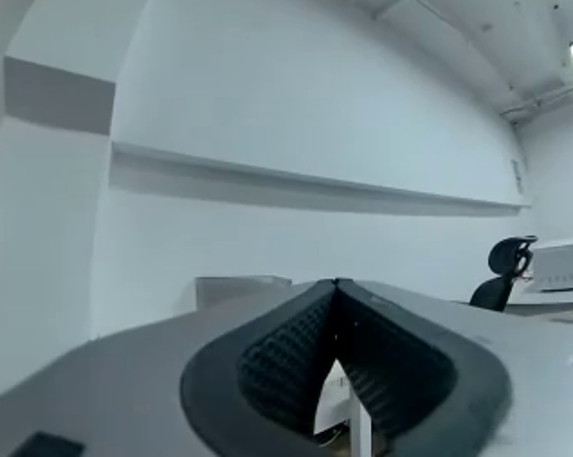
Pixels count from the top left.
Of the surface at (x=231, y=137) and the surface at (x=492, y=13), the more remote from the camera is the surface at (x=492, y=13).
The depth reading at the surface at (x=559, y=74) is 2.18 m.
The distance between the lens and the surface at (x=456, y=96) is 2.40 m.
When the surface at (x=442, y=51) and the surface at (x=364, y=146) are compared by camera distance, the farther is the surface at (x=442, y=51).
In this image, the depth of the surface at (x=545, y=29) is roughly 1.58 m.
